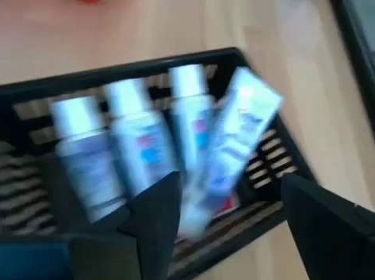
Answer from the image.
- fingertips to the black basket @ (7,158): 107 mm
